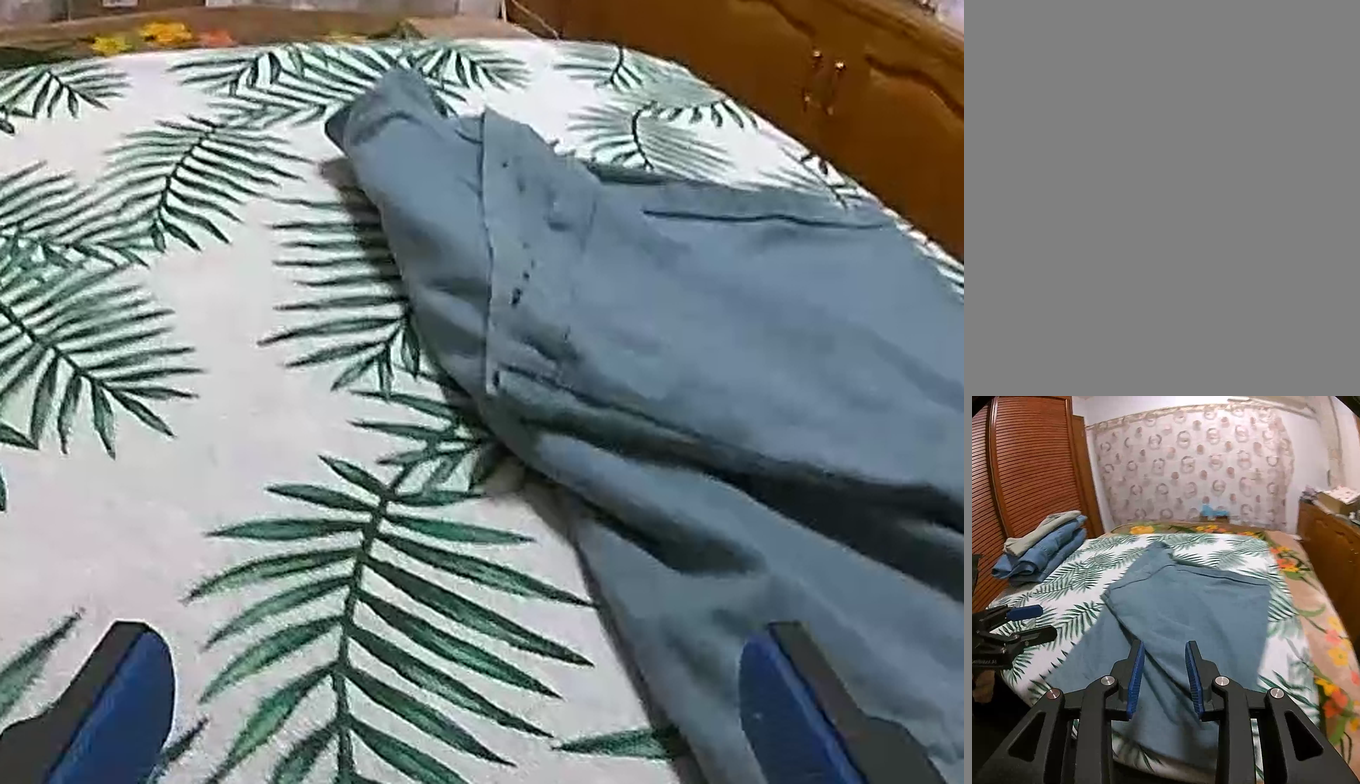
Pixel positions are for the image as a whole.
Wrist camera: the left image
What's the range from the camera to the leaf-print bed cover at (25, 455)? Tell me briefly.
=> Measured from the camera, the leaf-print bed cover at (25, 455) is 0.177 metres away.
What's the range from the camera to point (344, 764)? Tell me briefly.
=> Measured from the camera, point (344, 764) is 0.138 metres away.
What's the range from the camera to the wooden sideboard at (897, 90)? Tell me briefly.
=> Measured from the camera, the wooden sideboard at (897, 90) is 1.280 metres away.
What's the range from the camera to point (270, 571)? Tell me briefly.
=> Measured from the camera, point (270, 571) is 0.168 metres away.
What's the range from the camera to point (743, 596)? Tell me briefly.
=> Measured from the camera, point (743, 596) is 0.173 metres away.
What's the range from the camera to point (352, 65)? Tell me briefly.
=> Measured from the camera, point (352, 65) is 0.389 metres away.
